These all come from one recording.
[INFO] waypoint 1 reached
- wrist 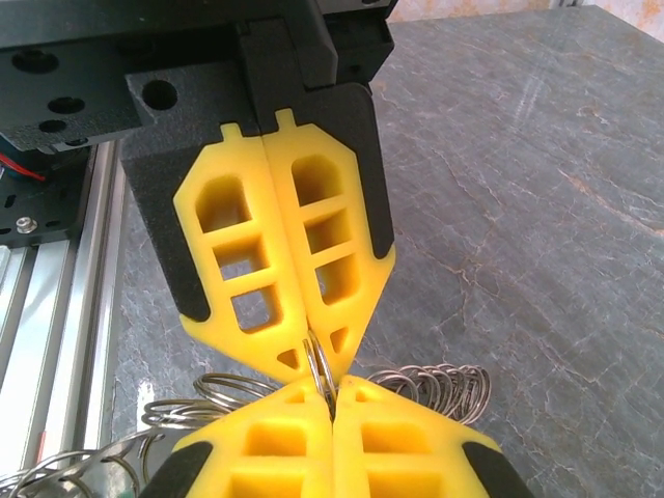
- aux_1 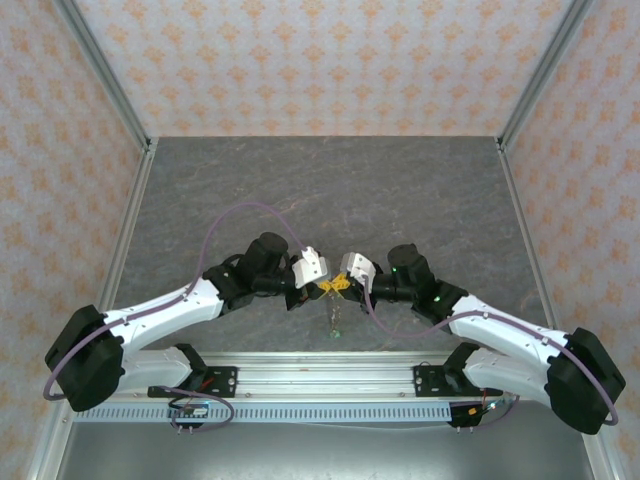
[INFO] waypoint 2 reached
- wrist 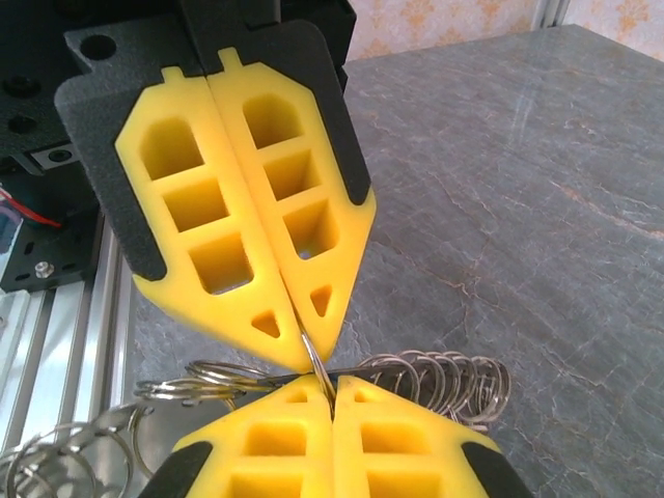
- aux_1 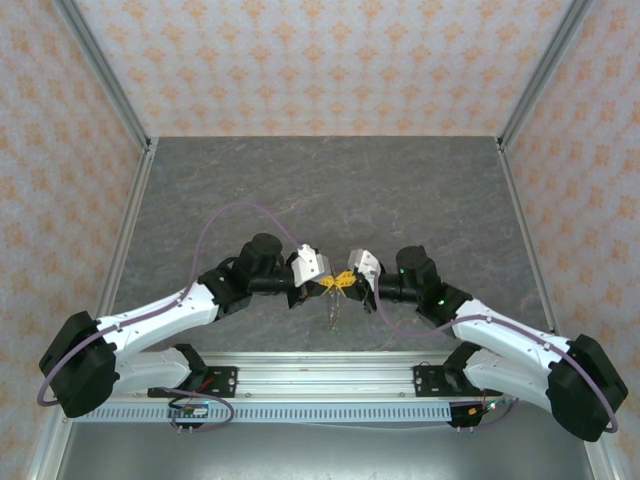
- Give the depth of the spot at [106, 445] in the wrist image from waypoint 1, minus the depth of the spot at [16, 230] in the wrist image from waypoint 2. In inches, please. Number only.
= -6.1
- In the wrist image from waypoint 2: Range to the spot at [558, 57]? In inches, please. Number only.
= 23.3
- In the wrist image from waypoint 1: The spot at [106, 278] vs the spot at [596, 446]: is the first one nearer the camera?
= No.
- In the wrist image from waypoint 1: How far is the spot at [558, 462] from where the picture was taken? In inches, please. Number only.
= 8.6
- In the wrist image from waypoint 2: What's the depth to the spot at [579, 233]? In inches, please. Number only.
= 13.4
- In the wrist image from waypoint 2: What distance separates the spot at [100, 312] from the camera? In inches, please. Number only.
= 12.1
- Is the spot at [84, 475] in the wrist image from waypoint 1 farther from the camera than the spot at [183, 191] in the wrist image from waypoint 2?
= Yes.
